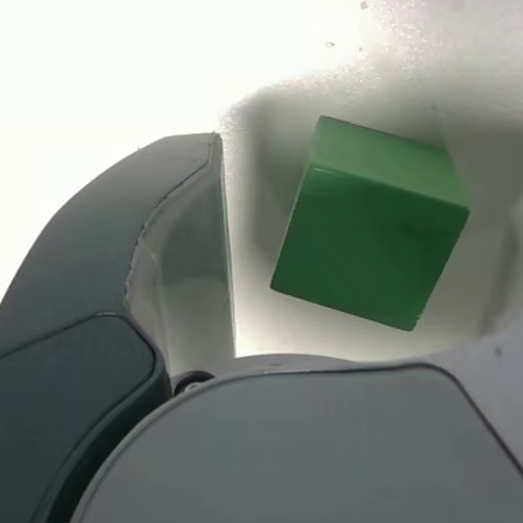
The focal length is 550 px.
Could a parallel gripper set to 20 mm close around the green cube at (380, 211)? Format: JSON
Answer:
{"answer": false}
